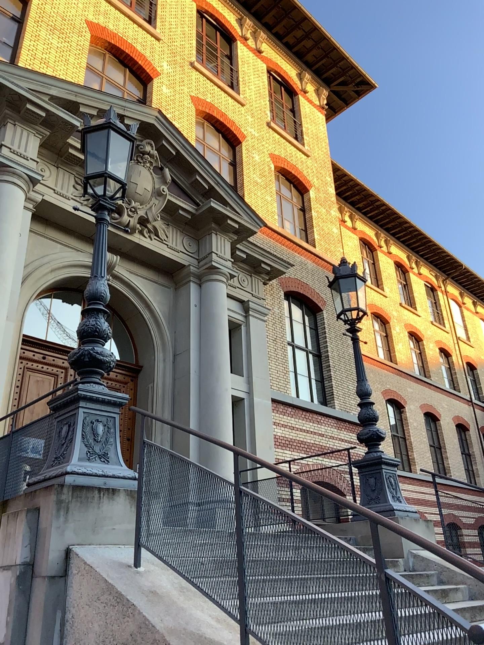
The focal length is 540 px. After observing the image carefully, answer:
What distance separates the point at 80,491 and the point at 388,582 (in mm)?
2395

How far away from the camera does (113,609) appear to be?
294 centimetres

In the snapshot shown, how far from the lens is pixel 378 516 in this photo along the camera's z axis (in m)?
2.01

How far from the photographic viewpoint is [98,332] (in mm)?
4605

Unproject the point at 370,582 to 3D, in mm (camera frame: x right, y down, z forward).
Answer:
(493, 1014, 2039)

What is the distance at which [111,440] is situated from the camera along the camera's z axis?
413 cm

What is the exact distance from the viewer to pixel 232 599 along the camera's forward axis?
8.92 feet

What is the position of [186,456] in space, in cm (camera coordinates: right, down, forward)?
(-34, 87, 334)

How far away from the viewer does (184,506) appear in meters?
3.22

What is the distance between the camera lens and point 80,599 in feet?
10.4

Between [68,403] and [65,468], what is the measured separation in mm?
730

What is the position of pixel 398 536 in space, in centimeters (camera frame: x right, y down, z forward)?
(57, 80, 193)

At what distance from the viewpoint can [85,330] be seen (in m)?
4.66

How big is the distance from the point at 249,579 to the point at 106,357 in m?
2.39

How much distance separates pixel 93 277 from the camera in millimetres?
4770

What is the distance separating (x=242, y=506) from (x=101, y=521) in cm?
133
